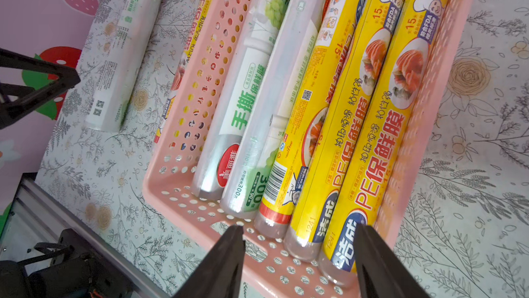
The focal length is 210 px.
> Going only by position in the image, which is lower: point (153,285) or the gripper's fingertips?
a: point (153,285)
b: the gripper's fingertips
a: point (153,285)
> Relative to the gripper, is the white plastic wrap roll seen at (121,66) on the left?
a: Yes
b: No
a: Yes
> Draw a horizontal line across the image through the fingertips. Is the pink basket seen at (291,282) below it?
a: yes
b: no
a: yes
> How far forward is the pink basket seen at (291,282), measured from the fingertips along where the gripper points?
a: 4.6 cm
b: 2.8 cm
a: 4.6 cm
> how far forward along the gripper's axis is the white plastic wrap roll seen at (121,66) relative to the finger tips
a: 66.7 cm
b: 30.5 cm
b: 30.5 cm
